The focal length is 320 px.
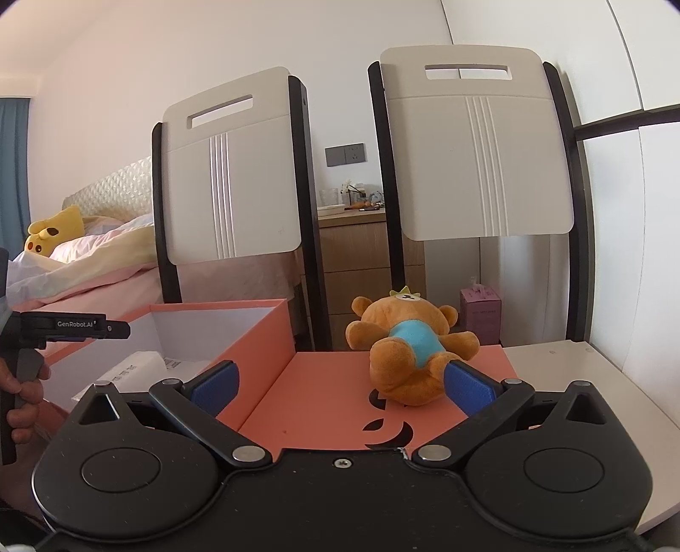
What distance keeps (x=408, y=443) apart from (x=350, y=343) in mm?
127

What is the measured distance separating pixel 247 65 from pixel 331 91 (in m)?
0.460

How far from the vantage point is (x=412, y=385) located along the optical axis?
28.6cm

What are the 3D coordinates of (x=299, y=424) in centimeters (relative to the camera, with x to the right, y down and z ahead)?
(-4.6, 14.2, 29.7)

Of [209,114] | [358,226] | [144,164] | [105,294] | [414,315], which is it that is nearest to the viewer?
[414,315]

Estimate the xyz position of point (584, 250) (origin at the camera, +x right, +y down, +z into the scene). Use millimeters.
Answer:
(380, -55, 397)

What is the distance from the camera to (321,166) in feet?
4.263

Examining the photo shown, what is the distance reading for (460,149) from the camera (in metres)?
0.422

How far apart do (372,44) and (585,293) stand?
1306mm

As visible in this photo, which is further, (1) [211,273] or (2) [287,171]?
(1) [211,273]

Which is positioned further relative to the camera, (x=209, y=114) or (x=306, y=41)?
(x=306, y=41)

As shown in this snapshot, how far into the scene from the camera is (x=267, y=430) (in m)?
0.291

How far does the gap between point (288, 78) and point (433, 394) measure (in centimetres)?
51.3

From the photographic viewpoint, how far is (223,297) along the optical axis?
2.467ft

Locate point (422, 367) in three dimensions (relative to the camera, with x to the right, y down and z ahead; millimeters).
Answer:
(73, 78, 287)

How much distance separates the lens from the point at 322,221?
937 mm

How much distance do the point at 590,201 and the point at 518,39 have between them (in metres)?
0.440

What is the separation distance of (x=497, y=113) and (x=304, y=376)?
0.481 meters

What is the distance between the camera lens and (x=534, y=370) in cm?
37.7

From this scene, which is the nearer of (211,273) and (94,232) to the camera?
(211,273)

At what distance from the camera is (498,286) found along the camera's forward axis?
1053 millimetres

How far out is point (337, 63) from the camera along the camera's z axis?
1.150m

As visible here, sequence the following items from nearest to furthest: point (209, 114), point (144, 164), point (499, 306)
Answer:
point (209, 114), point (499, 306), point (144, 164)
